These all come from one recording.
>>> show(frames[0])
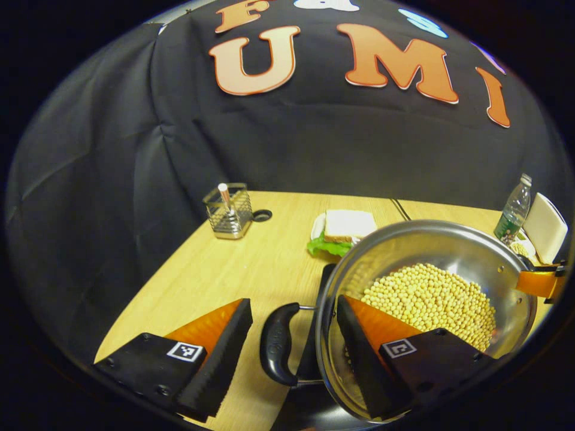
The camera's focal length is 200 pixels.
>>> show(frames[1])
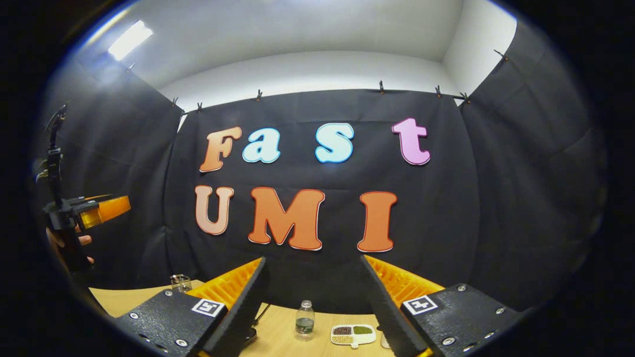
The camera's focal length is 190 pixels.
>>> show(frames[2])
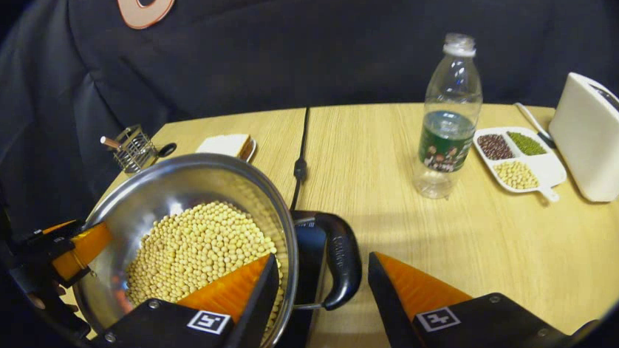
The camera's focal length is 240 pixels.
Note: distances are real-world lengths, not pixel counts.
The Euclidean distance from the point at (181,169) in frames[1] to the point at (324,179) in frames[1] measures 92.9 cm.
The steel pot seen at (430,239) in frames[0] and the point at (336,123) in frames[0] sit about 41.7 cm from each other.
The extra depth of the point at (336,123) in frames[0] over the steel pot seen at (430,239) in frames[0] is 26.3 cm.
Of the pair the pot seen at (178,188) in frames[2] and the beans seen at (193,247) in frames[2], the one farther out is the pot.
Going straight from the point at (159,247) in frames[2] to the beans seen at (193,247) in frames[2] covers 5.6 cm.
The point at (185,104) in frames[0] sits 49.9 cm from the camera.
